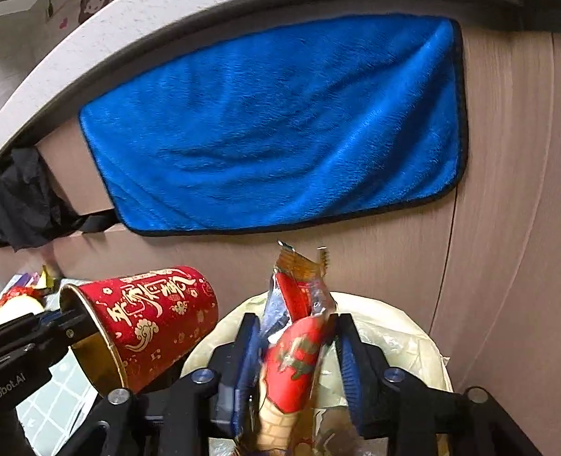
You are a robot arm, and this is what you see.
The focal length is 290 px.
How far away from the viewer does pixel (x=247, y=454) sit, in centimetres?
7.0 cm or so.
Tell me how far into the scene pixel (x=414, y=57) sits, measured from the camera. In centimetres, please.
About 15.9 cm from the camera.
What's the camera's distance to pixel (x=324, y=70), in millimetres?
180 mm, roughly.
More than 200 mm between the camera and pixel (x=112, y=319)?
nope
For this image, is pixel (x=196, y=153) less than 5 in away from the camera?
nope
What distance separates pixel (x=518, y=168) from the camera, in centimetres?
Its depth is about 16.5 cm.
